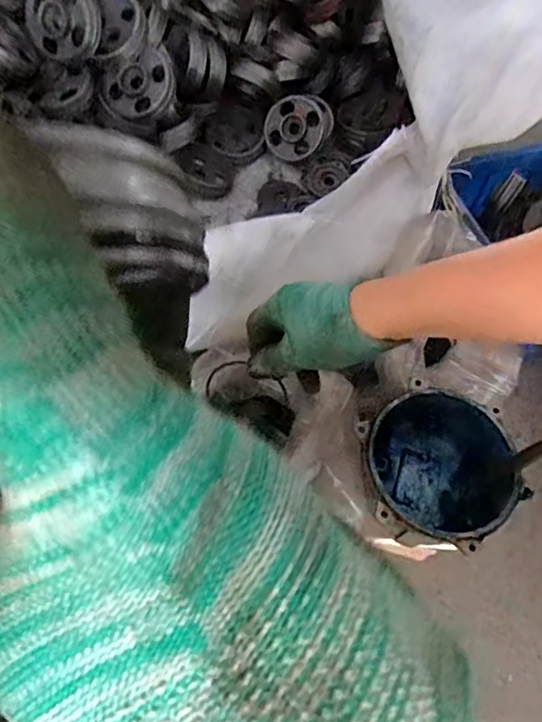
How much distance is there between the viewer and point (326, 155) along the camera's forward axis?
2.690 ft

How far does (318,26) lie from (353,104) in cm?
12.0

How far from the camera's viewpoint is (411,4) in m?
0.701

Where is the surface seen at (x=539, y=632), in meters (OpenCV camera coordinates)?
(0.320, 0.324, 0.670)

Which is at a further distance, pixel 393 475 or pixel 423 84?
pixel 423 84

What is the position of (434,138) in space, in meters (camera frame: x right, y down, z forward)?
(0.198, -0.270, 0.680)

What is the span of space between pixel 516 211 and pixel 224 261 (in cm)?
55.7

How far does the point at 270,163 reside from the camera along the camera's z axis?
84.1 centimetres

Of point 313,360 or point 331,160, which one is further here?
point 331,160

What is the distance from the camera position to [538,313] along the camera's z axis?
352 mm

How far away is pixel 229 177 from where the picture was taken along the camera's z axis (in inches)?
32.56

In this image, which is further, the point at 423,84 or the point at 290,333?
the point at 423,84

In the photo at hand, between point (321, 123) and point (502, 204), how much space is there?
0.301 metres

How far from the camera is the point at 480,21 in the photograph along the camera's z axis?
656 mm

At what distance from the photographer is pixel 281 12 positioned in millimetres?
813

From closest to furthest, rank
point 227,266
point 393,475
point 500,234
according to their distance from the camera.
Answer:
point 227,266, point 393,475, point 500,234

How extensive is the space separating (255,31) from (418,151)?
0.342 m

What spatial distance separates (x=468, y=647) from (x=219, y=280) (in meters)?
0.516

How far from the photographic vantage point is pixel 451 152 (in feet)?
2.153

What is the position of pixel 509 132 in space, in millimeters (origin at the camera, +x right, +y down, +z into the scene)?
(269, -258, 634)

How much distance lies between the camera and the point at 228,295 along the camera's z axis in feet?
1.746

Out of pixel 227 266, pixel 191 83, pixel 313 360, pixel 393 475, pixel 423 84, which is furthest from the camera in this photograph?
pixel 191 83

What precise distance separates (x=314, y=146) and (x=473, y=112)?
0.259 m
